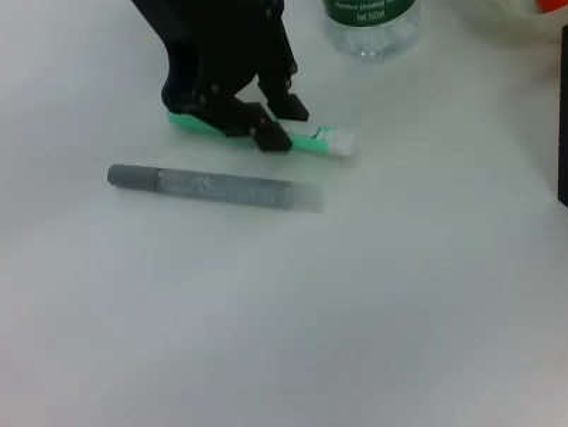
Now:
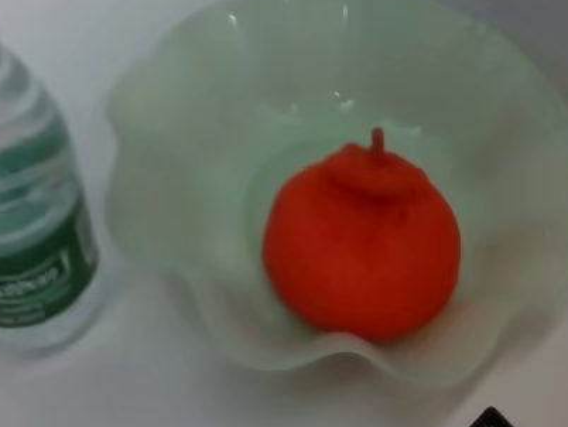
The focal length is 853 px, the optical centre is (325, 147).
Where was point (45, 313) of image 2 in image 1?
[385, 14]
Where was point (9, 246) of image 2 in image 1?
out of view
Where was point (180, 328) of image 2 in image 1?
[474, 45]
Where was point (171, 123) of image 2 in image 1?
out of view
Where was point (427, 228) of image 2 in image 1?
out of view
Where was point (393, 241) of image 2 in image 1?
out of view
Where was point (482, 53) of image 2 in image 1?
out of view
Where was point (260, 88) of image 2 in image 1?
out of view
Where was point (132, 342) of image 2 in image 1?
[440, 53]
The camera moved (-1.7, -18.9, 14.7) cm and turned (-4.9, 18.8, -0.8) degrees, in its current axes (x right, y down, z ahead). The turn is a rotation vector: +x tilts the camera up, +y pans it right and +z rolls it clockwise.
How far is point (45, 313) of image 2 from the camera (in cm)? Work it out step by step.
Same point in image 1: (385, 14)
Lens distortion: small
With the camera's turn undone = (385, 14) rotated by (4.9, -18.8, 0.8) degrees = (101, -69)
Disparity in y = -69 − 313 = -382 px
Pixels from centre = -69 − 147 = -216 px
Depth = (focal length × move down − pixels from centre × move ahead) ÷ disparity = (853 × (-18.9) − (-216) × 14.7) ÷ (-382) = (-16121.7 − (-3175.2)) ÷ (-382) = -12946.5 ÷ (-382) = 33.9 cm
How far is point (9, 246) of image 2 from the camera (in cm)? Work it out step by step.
Same point in image 1: out of view, so can't triangulate
Depth ≈ 30.1 cm
